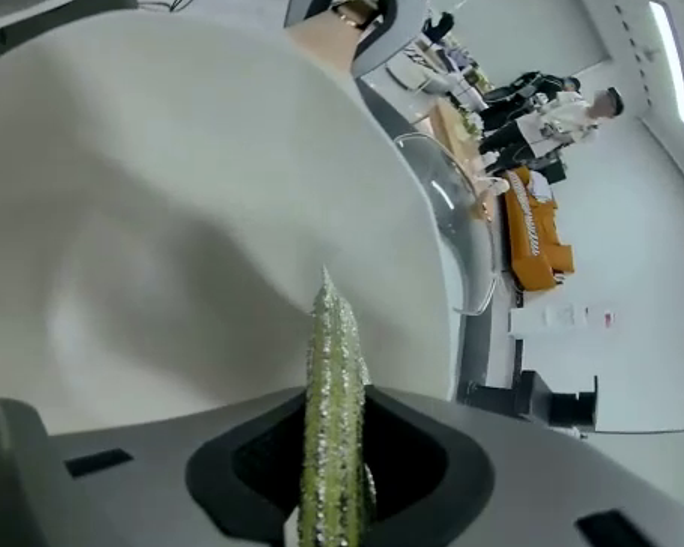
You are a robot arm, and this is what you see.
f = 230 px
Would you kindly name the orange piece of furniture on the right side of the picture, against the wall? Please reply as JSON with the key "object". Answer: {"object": "sofa"}
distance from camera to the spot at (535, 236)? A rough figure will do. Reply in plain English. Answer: From the look of it, the spot at (535, 236) is 90 inches from the camera.
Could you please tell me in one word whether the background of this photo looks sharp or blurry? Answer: Blurry
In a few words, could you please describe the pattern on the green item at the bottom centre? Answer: Lengthwise stripes with silvery, glittery lines
